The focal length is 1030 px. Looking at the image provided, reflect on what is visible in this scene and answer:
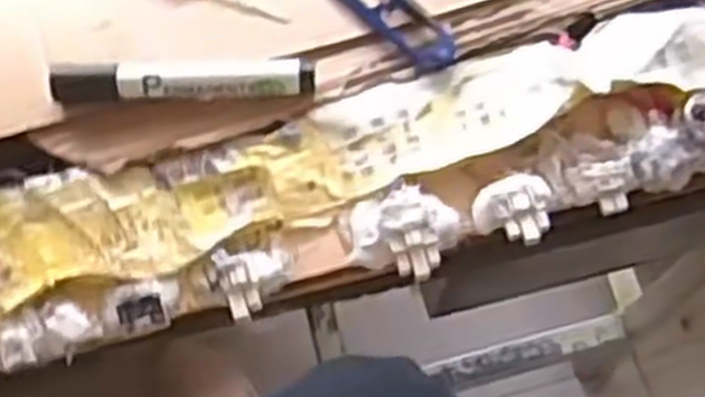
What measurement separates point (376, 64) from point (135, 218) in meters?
0.146

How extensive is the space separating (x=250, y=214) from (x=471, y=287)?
0.225m

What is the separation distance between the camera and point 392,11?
1.761 ft

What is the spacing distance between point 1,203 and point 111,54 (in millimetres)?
96

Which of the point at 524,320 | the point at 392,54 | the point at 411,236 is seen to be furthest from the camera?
the point at 524,320

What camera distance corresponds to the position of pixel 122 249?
0.497 metres

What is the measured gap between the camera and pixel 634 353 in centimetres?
125.3

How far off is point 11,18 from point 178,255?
0.531 ft

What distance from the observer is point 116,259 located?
1.623ft

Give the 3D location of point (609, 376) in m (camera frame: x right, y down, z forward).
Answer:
(0.309, 0.215, 1.250)

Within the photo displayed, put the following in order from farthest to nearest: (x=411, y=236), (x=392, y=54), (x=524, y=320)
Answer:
(x=524, y=320) → (x=392, y=54) → (x=411, y=236)

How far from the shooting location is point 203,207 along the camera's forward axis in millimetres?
502

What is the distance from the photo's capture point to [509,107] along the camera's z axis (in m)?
0.518

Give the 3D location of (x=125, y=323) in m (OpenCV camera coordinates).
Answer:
(-0.108, 0.060, 0.484)

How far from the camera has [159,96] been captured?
515 mm

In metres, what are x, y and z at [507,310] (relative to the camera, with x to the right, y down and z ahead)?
(0.175, 0.127, 1.169)

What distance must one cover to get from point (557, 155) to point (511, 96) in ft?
0.121

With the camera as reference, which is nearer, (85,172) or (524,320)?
(85,172)

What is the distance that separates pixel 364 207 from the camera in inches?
19.89

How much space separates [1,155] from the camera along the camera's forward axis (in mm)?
516

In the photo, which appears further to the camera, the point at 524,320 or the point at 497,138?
the point at 524,320

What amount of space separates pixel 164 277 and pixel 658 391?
0.955 metres

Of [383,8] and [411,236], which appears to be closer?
[411,236]
